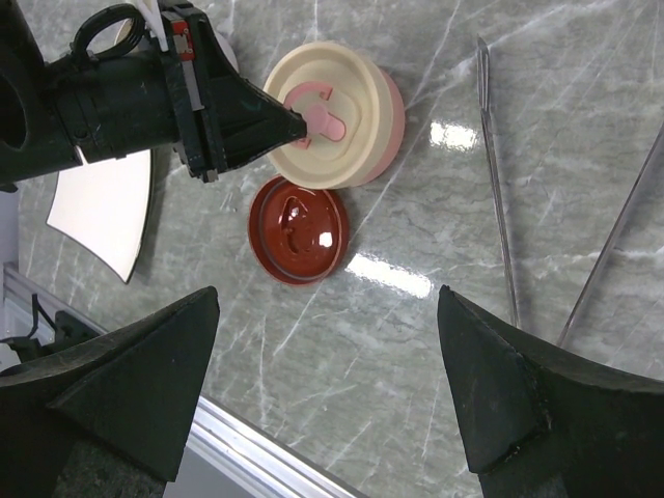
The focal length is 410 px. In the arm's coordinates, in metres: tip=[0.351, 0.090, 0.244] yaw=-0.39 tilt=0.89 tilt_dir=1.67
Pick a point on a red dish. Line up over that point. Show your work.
Red dish: at (301, 228)
Going straight down, the gripper lands at: (470, 240)
Gap right in the image ≈ -0.167 m
Gap up in the image ≈ 0.004 m
Image right, in the arm's axes = (cos(yaw), sin(yaw)) = (cos(-0.39), sin(-0.39)) = (0.925, -0.380)
Image up, in the arm's axes = (-sin(yaw), cos(yaw)) = (0.380, 0.925)
Move = gap right × image right + gap up × image up = -0.167 × (0.925, -0.380) + 0.004 × (0.380, 0.925) = (-0.153, 0.067) m
Goal = tip + move = (0.351, 0.090) + (-0.153, 0.067) = (0.198, 0.157) m
Distance to move = √((-0.153)² + 0.067²) = 0.167 m
Already lined up (within 0.02 m)? 0.167 ≥ 0.02, so no
